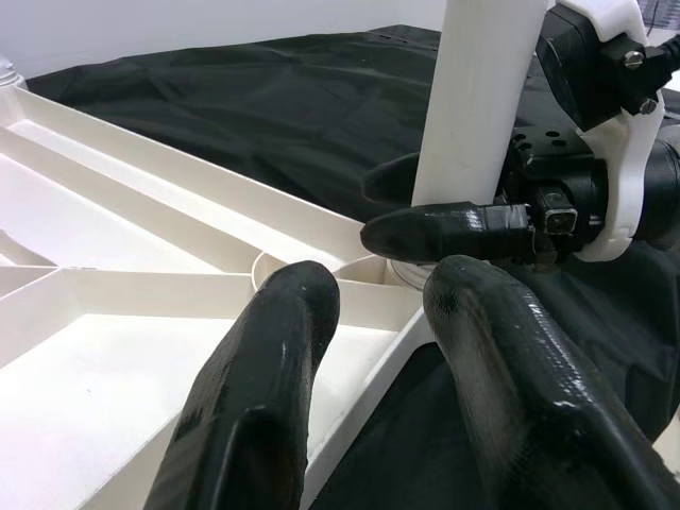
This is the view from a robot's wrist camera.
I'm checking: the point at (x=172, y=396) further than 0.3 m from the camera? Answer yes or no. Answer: No.
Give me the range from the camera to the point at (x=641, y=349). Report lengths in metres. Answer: It's 0.210 m away.
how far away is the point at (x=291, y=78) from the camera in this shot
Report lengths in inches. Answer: I'd say 18.3 in.
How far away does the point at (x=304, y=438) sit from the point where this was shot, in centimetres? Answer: Depth: 6.5 cm.
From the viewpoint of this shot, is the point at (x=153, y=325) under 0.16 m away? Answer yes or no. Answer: No.
